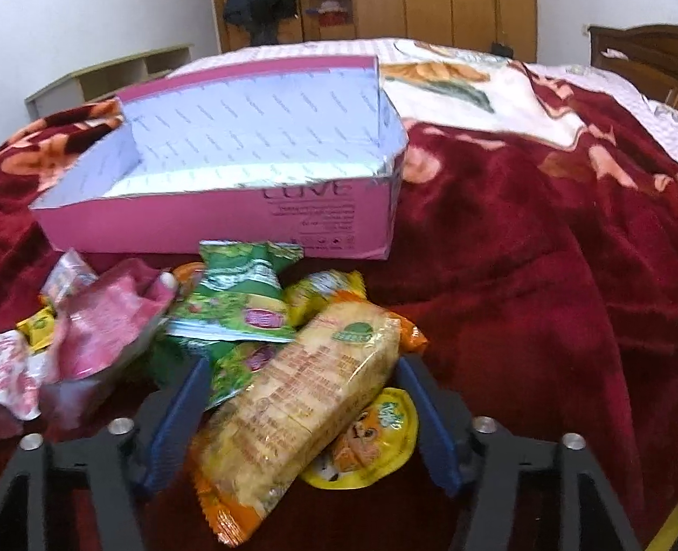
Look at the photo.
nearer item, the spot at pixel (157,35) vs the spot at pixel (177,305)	the spot at pixel (177,305)
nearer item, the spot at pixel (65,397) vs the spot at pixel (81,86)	the spot at pixel (65,397)
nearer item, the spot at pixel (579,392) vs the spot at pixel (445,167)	the spot at pixel (579,392)
